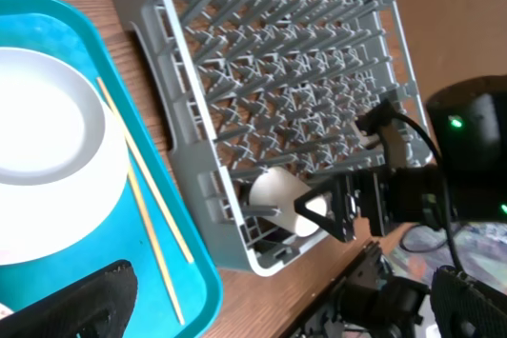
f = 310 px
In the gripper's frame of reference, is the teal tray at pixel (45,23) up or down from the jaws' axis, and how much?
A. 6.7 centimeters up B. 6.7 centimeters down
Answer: A.
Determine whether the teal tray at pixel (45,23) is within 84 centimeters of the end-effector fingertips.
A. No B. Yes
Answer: B.
